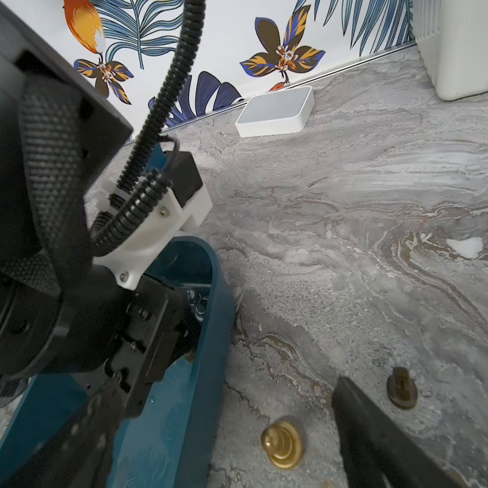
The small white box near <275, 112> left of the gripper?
no
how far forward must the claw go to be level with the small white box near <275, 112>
about 14.6 in
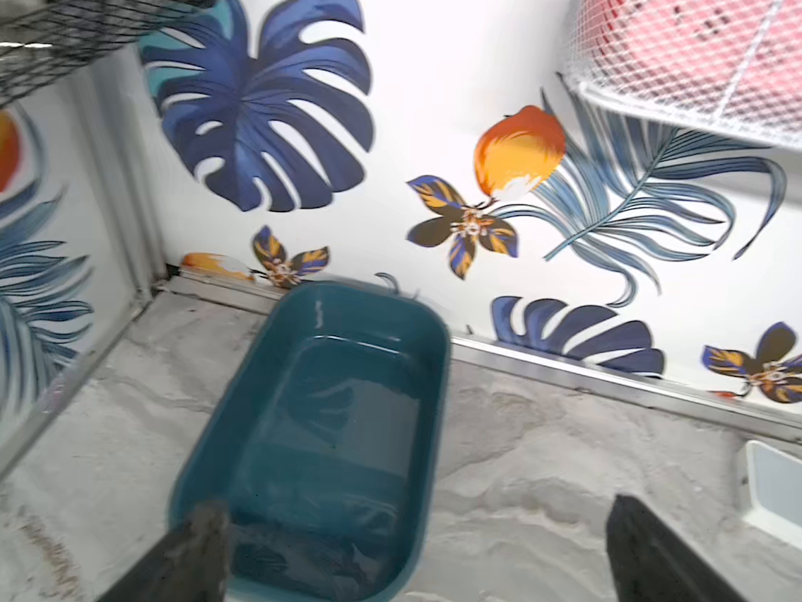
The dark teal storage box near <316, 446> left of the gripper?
yes
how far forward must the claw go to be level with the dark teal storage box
about 9.0 in
